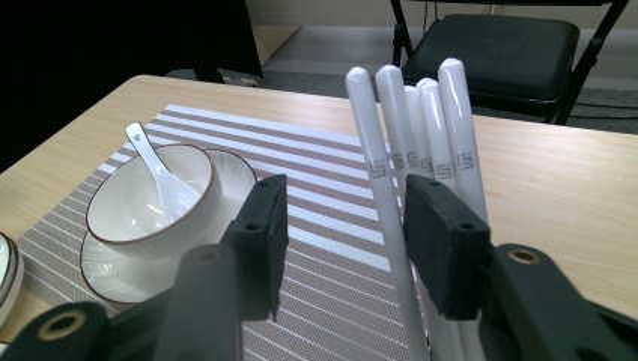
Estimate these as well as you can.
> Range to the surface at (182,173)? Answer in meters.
0.326
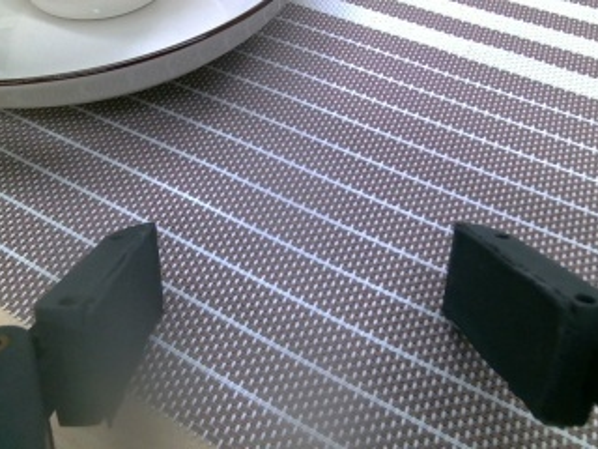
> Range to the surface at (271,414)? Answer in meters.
0.092
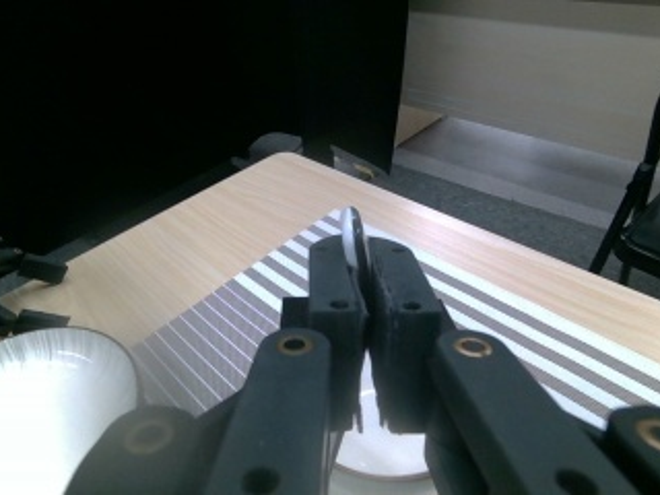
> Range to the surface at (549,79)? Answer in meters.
1.373
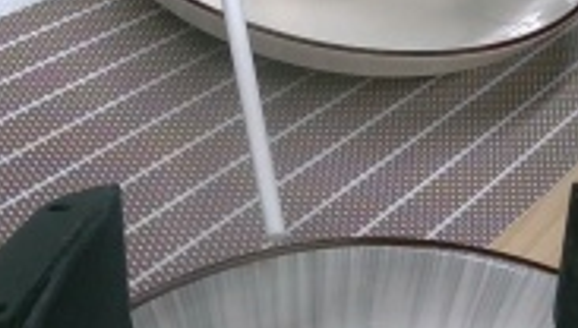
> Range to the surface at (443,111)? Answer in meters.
0.218
